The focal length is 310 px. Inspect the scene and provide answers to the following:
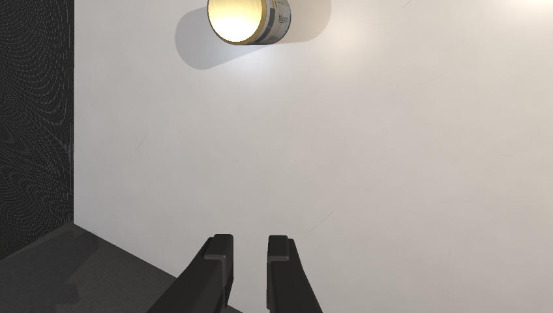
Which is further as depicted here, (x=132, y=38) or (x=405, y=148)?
(x=132, y=38)

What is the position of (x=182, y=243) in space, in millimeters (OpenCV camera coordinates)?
(-200, 185, 651)

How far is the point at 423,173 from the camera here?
17.59 inches

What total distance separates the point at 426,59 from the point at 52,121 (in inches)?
80.91

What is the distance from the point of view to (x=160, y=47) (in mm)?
513

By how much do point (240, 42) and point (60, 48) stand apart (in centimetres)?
170.0

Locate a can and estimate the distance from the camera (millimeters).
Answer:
[249,21], 343 millimeters

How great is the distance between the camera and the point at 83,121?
623mm

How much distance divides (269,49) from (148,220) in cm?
44.7

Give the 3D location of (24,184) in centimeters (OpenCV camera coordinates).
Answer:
(-170.9, 18.8, 207.9)

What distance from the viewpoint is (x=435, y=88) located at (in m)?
0.406

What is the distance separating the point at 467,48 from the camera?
0.380m

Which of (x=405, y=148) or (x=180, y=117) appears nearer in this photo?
(x=405, y=148)

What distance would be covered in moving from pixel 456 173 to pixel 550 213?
12.7 centimetres

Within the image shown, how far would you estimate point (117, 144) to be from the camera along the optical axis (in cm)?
61.5

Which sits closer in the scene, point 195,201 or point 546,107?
point 546,107

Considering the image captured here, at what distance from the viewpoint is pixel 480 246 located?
0.456 meters

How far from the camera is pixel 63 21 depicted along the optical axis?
1.535 meters
